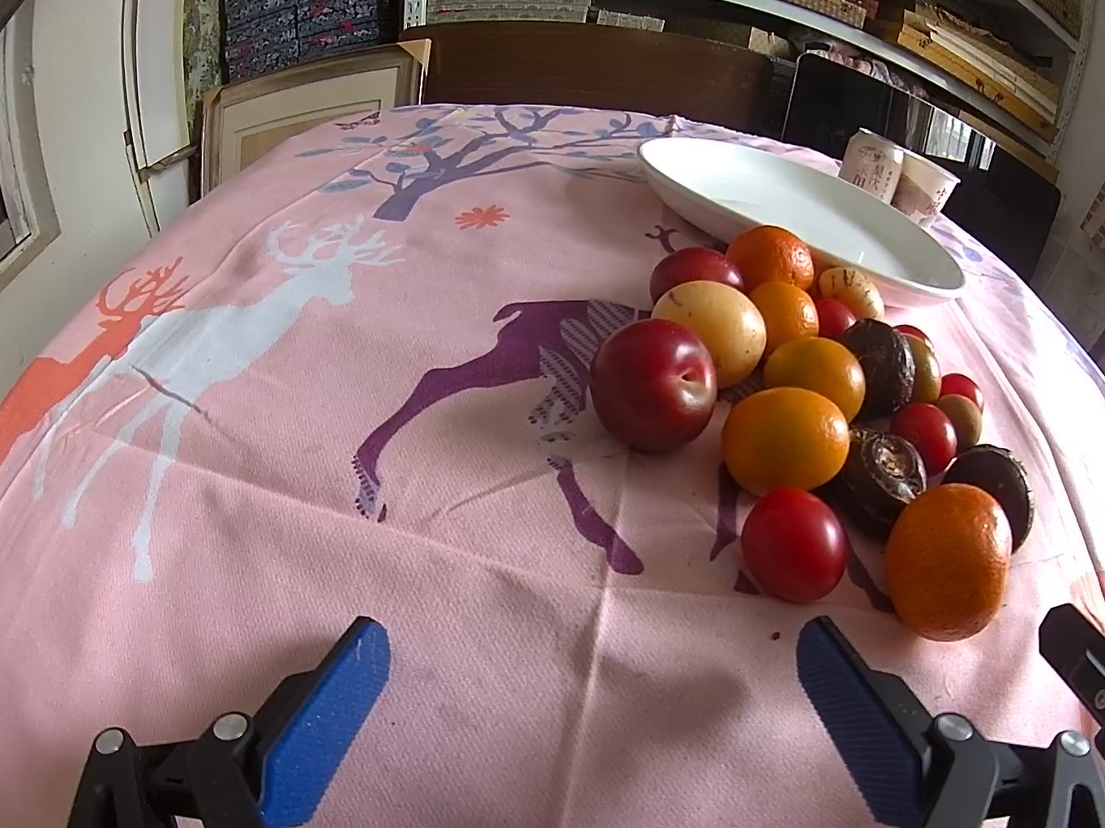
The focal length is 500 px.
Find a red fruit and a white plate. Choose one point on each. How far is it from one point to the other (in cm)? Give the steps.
Red fruit: at (650, 376), depth ≈ 14.0 cm
White plate: at (727, 189), depth ≈ 34.2 cm
Difference across the image ≈ 22.7 cm
Depth difference = 34.2 - 14.0 = 20.2 cm
Total distance = √(difference across the image² + depth difference²) = √(22.7² + 20.2²) = 30.4 cm
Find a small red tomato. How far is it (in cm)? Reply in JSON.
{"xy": [794, 540], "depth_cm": 12.2}
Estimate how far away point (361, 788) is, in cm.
9.0
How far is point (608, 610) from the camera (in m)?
0.127
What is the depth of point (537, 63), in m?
0.853
